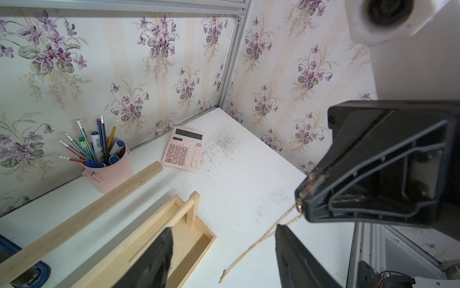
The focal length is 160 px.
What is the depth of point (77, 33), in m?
0.308
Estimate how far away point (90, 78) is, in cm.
36.3
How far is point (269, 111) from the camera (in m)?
0.717
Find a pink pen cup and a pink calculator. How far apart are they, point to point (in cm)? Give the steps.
Pink pen cup: pixel (107, 177), depth ≈ 38.2 cm
Pink calculator: pixel (184, 150), depth ≈ 56.0 cm
Offset in the image plane ≈ 14.4 cm
Depth offset = 56.0 - 38.2 = 17.8 cm
Distance = √(offset in the image plane² + depth offset²) = √(14.4² + 17.8²) = 22.9 cm
